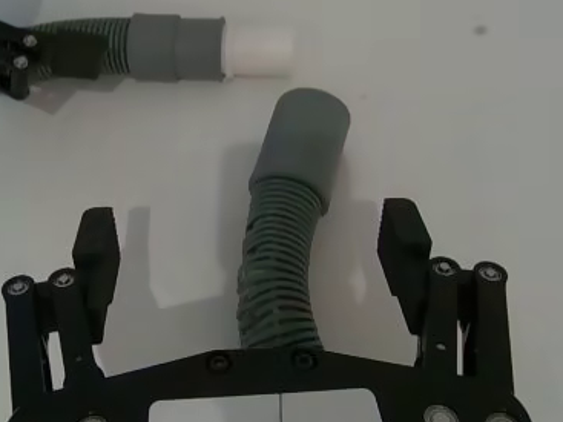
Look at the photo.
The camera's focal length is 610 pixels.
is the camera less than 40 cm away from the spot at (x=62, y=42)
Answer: Yep
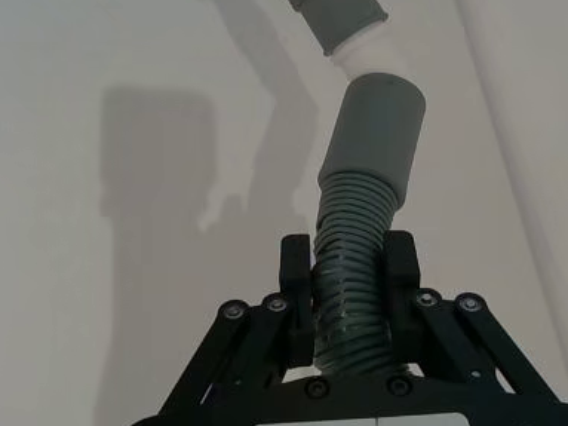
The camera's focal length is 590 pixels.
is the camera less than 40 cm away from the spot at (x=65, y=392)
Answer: Yep
